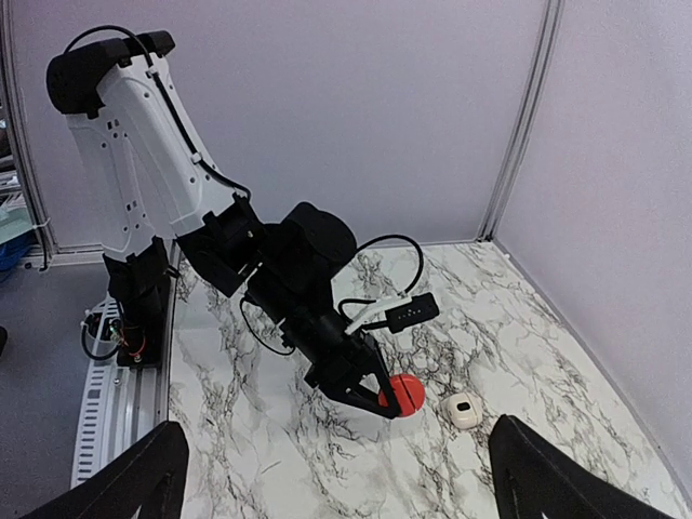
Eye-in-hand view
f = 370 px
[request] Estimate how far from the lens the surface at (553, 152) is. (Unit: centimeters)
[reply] Roughly 68.2 cm from the viewpoint.
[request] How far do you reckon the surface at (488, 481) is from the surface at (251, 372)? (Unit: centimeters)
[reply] Somewhere around 34.9 cm.
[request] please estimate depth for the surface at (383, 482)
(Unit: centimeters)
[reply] Its depth is about 38.1 cm.
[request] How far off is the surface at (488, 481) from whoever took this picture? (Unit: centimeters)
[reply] Approximately 38.5 cm.
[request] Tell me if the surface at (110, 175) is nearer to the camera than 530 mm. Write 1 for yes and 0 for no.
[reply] 1
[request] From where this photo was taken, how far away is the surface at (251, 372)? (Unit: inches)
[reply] I'd estimate 19.3 in.
